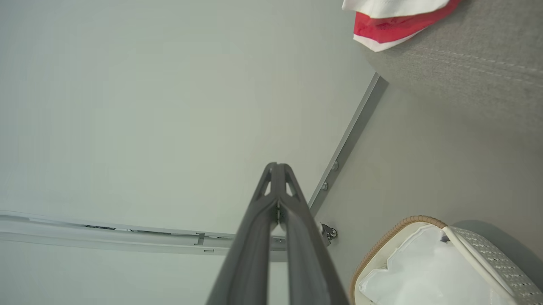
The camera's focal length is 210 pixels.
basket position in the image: (488, 259)
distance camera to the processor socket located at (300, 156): Not visible
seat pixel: (466, 59)
